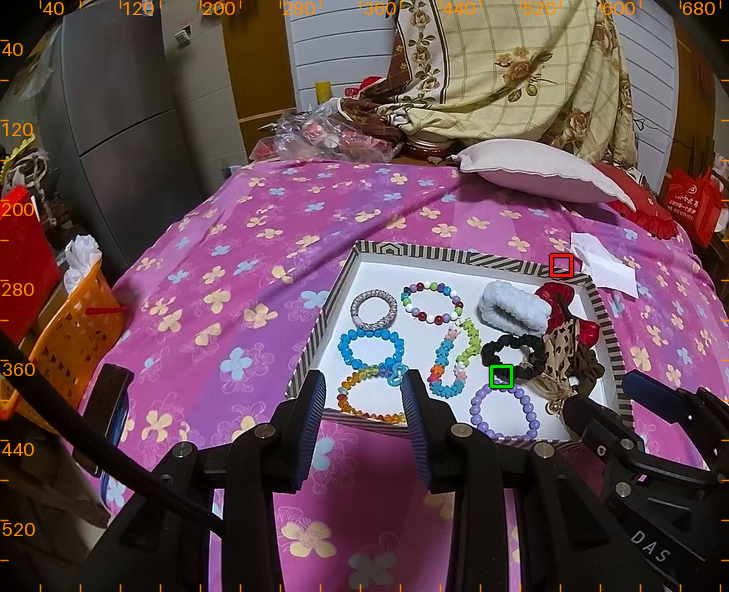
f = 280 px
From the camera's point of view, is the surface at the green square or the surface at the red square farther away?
the surface at the red square

